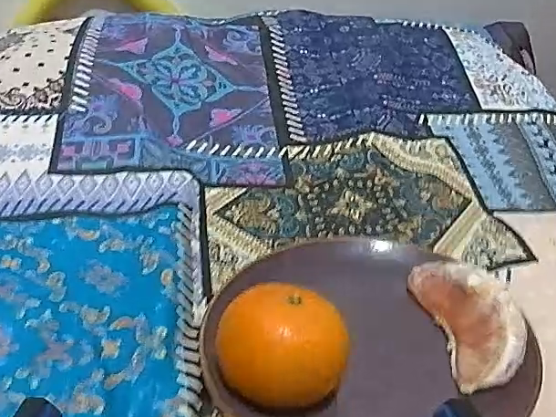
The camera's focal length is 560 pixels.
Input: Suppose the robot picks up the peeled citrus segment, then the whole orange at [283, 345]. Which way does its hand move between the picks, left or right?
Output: left
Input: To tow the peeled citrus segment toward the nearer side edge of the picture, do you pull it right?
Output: yes
